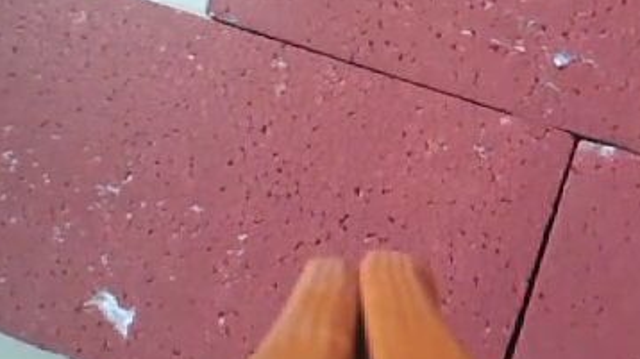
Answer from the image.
claw tip to the brick joint @ (544, 245) distance ... 15.4 centimeters
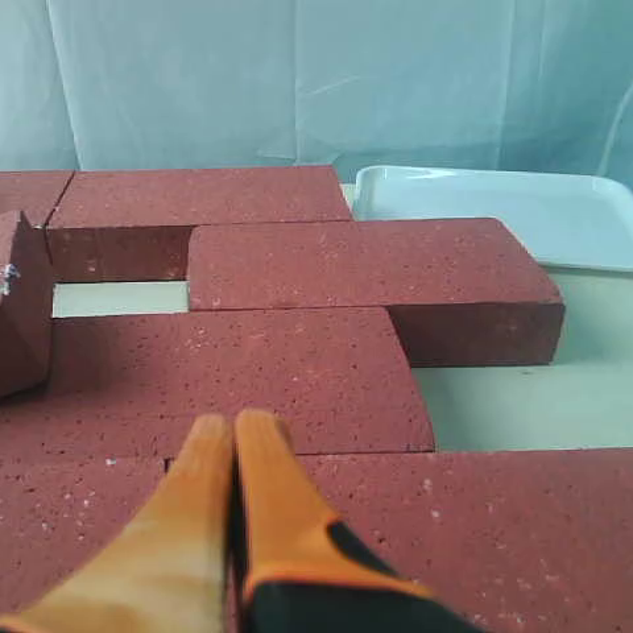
claw tip to the laid red bricks @ (205, 363) distance ... 23.7 centimeters
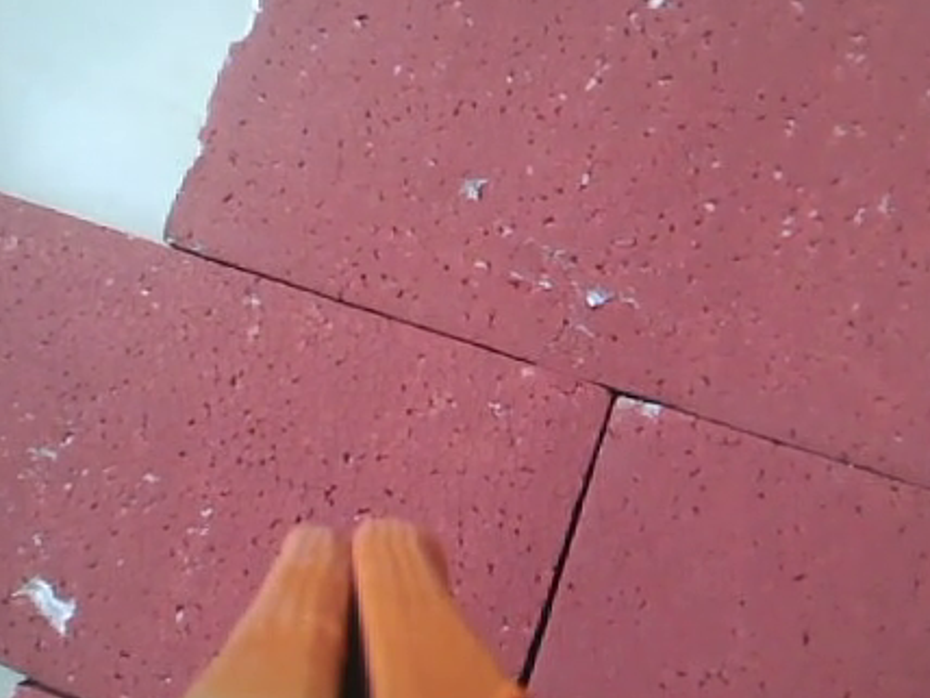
claw tip to the back-row brick @ (151, 409) distance ... 17.6 centimeters
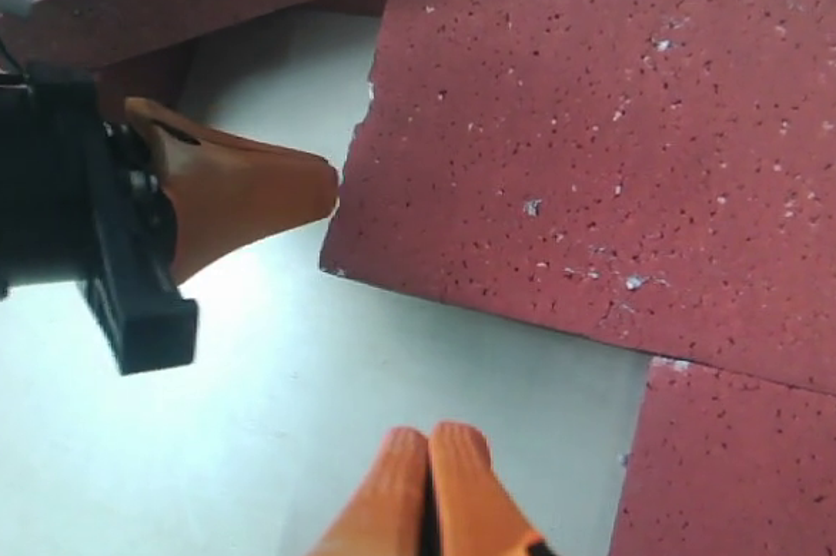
claw tip to the third-row brick @ (758, 528) distance ... 12.9 centimeters
